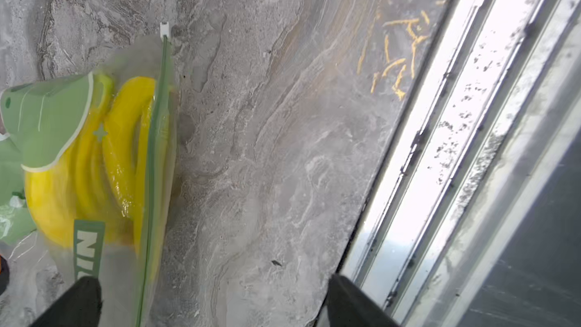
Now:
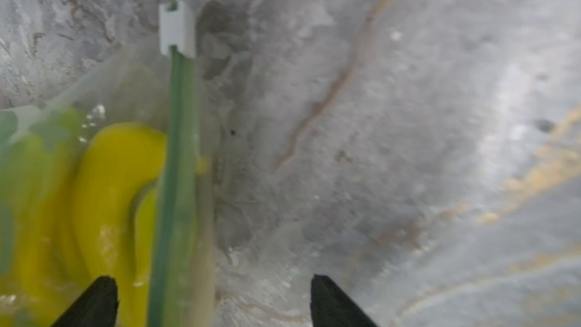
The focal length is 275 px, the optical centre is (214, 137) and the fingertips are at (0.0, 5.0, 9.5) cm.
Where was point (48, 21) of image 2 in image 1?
[100, 40]
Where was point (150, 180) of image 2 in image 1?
[148, 99]
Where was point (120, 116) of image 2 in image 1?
[132, 75]
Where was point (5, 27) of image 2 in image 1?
[72, 46]
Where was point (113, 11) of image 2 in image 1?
[134, 32]
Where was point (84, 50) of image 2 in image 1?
[117, 51]
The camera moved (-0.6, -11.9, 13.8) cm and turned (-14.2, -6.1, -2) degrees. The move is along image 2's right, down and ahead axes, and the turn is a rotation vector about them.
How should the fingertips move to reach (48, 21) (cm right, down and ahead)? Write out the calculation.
In image 1: (100, 40)
Lens distortion: small
Without the rotation = (100, 40) rotated by (14.2, 6.1, 2) degrees = (126, -44)
Disparity in x = 126 − 48 = 78 px
Pixels from centre = 126 − 214 = -88 px
Depth = (focal length × move right − pixels from centre × move ahead) ÷ disparity = (275 × (-0.6) − (-88) × 13.8) ÷ 78 = (-165 − (-1214.4)) ÷ 78 = 1049.4 ÷ 78 = 13.5 cm
Right of the camera ≈ -8.1 cm
Down from the camera ≈ -5.3 cm
Offset = (right, down, depth) − fingertips = (-8.1, -5.3, 13.5) − (0.0, 5.0, 9.5) = (-8.1, -10.3, 4.0) cm
If I closed now, would that point be between the fingertips? no
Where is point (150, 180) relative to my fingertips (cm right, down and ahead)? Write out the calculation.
In image 1: (148, 99)
Lens distortion: small
Without the rotation = (148, 99) rotated by (14.2, 6.1, 2) degrees = (178, 25)
Disparity in y = 25 − 180 = -155 px
Pixels from centre = 25 − 137 = -112 px
Depth = (focal length × move down − pixels from centre × move ahead) ÷ disparity = (275 × (-11.9) − (-112) × 13.8) ÷ (-155) = (-3272.5 − (-1545.6)) ÷ (-155) = -1726.9 ÷ (-155) = 11.1 cm
Right of the camera = (x − centre x) × depth ÷ focal length = (150 − 214) × 11.1 ÷ 275 = -2.6 cm
Down from the camera = (y − centre y) × depth ÷ focal length = (180 − 137) × 11.1 ÷ 275 = 1.7 cm
Offset = (right, down, depth) − fingertips = (-2.6, 1.7, 11.1) − (0.0, 5.0, 9.5) = (-2.6, -3.3, 1.6) cm
If I closed now, would that point be between the fingertips? no
